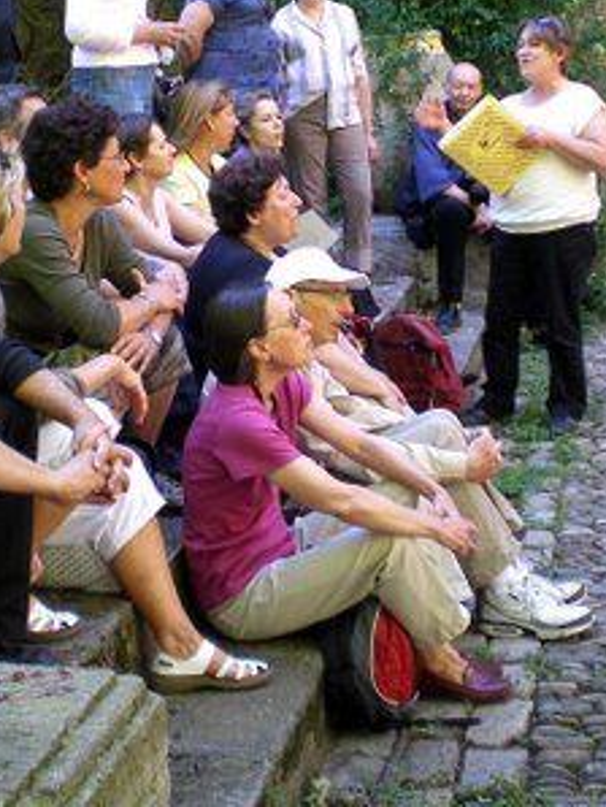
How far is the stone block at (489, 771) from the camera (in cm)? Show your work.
Endpoints: (462, 769), (527, 768)
Physical span ≈ 14.9 cm
Span in pixels = √((527 − 462)² + (769 − 768)²) = 65 px
Focal length ≈ 2090 px
Distance from the camera = focal length × physical span ÷ span in pixels = 2090 × 14.9 ÷ 65 = 479.1 cm
